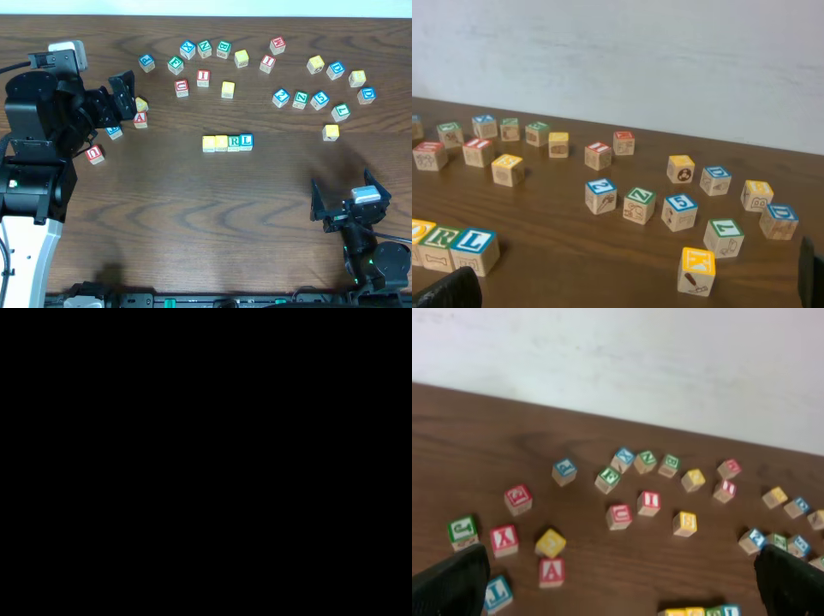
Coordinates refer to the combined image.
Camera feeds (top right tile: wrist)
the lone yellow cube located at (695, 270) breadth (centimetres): 3
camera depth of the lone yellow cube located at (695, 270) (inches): 11
